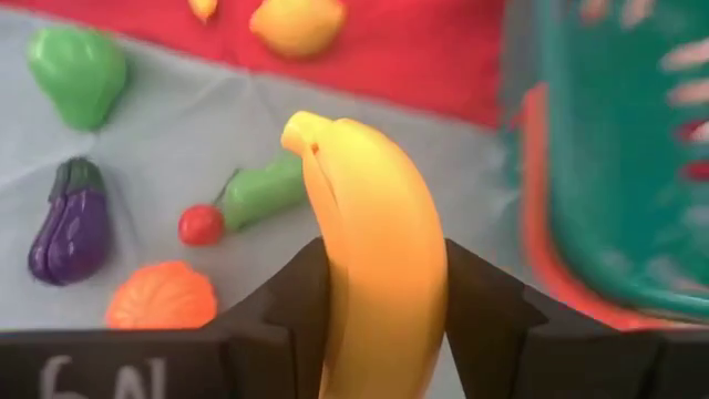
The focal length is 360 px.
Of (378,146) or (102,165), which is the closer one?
(378,146)

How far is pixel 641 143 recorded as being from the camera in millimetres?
222

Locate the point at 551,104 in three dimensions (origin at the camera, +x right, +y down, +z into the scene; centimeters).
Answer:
(6.9, -3.4, 12.7)

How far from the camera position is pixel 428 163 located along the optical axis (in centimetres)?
22.3

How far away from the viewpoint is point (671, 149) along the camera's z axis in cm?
21.9

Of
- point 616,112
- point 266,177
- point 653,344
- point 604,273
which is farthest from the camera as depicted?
point 616,112

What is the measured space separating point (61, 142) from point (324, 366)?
9.89 inches

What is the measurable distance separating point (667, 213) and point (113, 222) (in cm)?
33.4

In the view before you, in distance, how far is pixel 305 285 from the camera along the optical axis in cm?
7.3

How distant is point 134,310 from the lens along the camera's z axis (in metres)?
0.176

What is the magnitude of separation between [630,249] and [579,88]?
0.348 feet

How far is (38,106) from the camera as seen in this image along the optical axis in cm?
24.4

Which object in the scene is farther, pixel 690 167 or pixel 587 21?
pixel 587 21

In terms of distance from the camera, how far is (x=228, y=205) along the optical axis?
20.6 cm

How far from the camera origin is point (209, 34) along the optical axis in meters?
0.251

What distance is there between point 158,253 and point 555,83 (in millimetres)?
223

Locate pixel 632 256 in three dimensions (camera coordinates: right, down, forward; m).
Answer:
(0.160, 0.033, 0.206)
